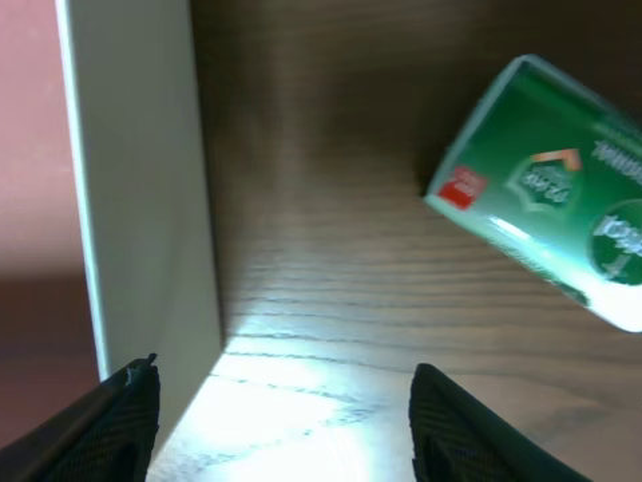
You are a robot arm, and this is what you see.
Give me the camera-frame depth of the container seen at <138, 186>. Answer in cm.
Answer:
11.5 centimetres
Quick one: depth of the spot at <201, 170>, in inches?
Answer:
6.6 inches
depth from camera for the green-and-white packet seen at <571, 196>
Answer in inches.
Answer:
5.7 inches
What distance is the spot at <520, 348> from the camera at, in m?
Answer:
0.181 metres
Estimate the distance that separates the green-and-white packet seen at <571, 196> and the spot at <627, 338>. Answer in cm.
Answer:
7.5 centimetres
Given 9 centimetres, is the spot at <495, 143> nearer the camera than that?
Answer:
no
